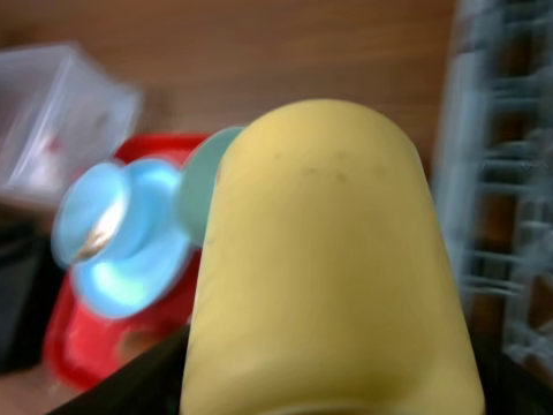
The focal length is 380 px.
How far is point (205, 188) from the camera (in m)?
0.385
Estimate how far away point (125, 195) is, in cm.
42.1
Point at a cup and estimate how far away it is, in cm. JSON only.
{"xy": [327, 254], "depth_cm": 7.2}
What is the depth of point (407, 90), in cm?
35.4
